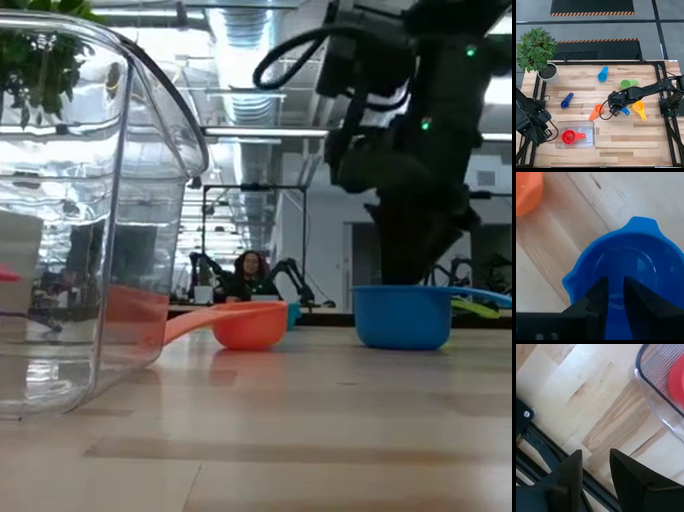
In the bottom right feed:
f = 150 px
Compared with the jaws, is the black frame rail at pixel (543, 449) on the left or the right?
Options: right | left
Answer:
left
